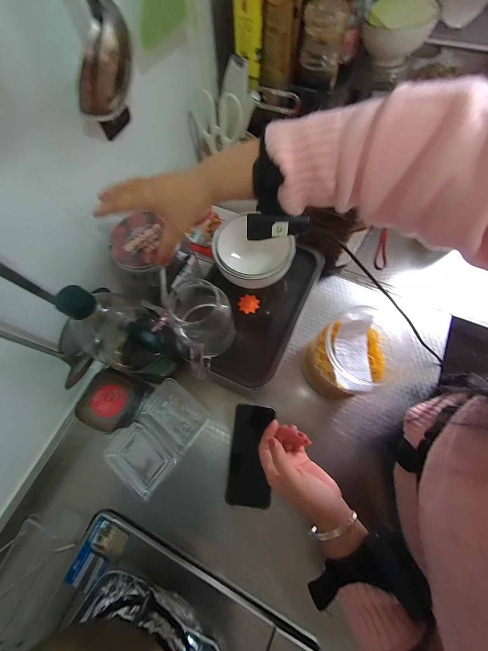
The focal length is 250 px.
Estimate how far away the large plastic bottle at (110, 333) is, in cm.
39.6
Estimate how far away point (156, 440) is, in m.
0.462
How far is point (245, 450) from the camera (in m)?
0.446
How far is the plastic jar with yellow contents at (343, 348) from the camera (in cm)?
45.5
